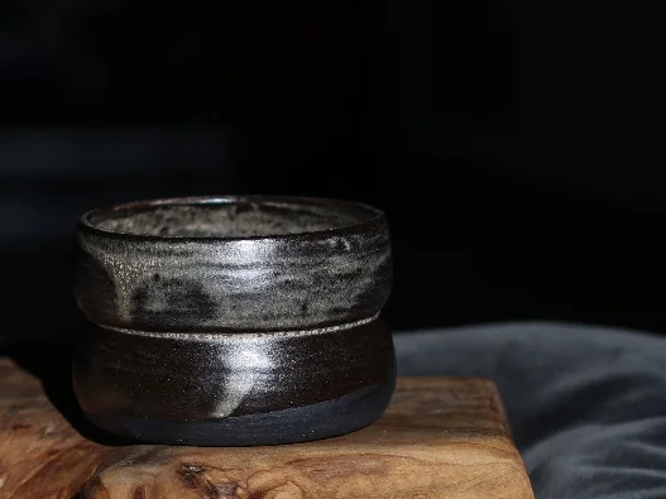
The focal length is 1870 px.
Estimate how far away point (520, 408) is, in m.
0.699
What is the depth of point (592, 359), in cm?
71.6
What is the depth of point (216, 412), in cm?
58.6
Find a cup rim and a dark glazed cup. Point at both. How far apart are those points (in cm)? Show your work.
Cup rim: pixel (319, 202), depth: about 66.5 cm
Dark glazed cup: pixel (234, 320), depth: about 58.1 cm
Difference across the image: about 5.1 cm
Depth difference = 66.5 - 58.1 = 8.4 cm
Distance = sqrt(difference across the image^2 + depth difference^2) = sqrt(5.1^2 + 8.4^2) = 9.8 cm
